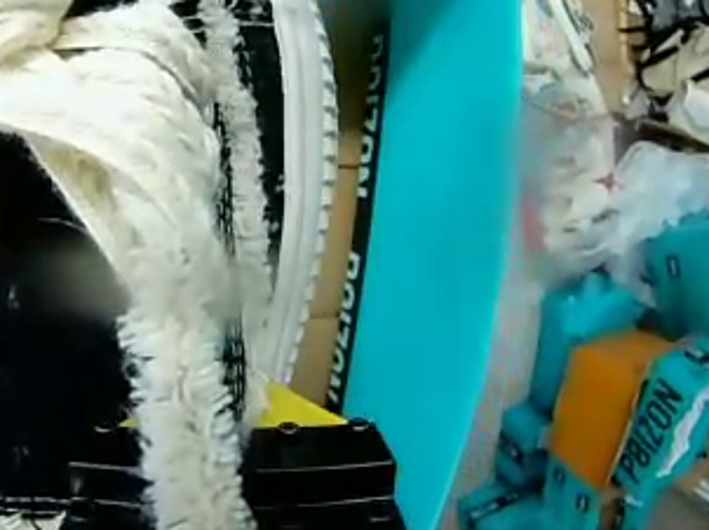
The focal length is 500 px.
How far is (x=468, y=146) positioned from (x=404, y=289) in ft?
0.32

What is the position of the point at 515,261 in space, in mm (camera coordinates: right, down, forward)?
(450, 0, 1334)

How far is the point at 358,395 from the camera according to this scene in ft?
1.12

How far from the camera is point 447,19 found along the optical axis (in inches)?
9.98

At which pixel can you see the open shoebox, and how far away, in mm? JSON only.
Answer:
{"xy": [423, 113], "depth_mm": 280}

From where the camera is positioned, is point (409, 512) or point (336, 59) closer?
point (409, 512)

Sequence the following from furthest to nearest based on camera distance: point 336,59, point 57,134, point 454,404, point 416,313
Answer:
point 336,59 > point 416,313 > point 454,404 > point 57,134

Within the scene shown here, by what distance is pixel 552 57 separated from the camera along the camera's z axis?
1209 mm

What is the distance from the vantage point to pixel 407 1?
0.943 ft

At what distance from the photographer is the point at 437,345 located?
269 mm

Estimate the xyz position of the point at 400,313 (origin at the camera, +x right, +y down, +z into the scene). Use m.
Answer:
(0.029, 0.030, 0.304)

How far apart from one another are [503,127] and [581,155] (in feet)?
3.91

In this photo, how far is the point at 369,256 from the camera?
335mm

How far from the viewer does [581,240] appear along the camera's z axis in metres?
1.28

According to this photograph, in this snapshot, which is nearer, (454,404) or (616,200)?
(454,404)

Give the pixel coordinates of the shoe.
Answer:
[73, 233]

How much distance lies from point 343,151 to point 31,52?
29.1 centimetres

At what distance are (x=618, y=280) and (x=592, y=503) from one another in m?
0.63

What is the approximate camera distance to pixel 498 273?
231 millimetres
